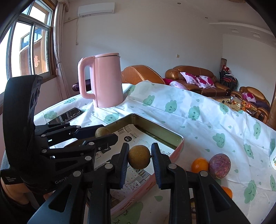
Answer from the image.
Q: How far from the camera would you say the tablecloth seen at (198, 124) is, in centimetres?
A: It's about 30.5 cm away.
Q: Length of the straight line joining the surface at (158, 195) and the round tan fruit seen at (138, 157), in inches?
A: It's about 4.0 in.
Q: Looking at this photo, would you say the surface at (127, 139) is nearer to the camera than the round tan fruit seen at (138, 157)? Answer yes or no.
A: no
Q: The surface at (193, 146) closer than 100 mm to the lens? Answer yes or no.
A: no
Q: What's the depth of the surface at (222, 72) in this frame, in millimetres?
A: About 2775 mm from the camera.
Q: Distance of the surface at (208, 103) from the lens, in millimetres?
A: 326 mm.
